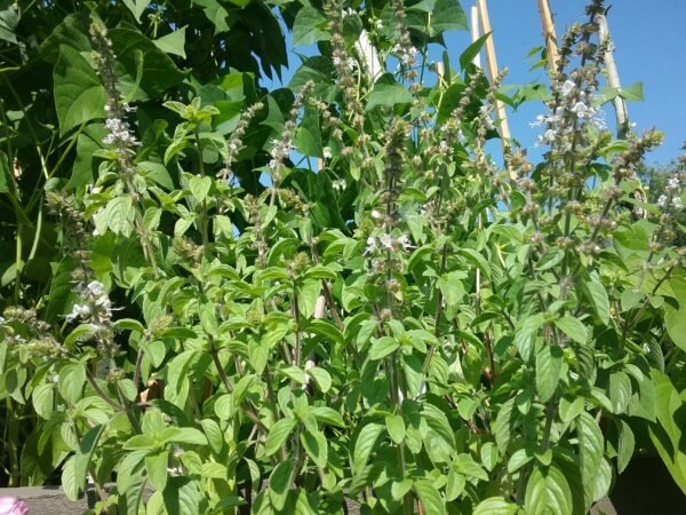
Find the distance between the tall flowering stalk at column 120, row 133 and the camera. Report lengths in metres. Reply in plain English.
Depth: 1.3m.
how far away is the green leaf at column 77, row 90 from the camera in this shot
Report lengths in metres. Reply in plain English.
About 1.5m.
Of the spot at pixel column 23, row 0 and the plant stem at column 204, row 200, which one is farther from the camera? Reply in plain English.
The spot at pixel column 23, row 0 is deeper.
How far into the scene is the flower cluster at column 287, row 136, counting from the camera? Report lengths in metres. Reply in plain English.
1.5m, roughly.
How far into the scene is the spot at pixel column 324, row 198, counting from the camera? Report lengths in metres. Reply in plain English.
It's 1.7m away.
The spot at pixel column 65, row 69 closer than 0.8m to the lens? Return a boolean.
False
Between the flower cluster at column 287, row 136 and the green leaf at column 77, row 90, what's the distance? Report lengths in metres. Reply in plain English.
0.3m
depth of the spot at pixel column 321, row 81
Report lengths in metres. Reply in plain English.
1.7m, roughly.
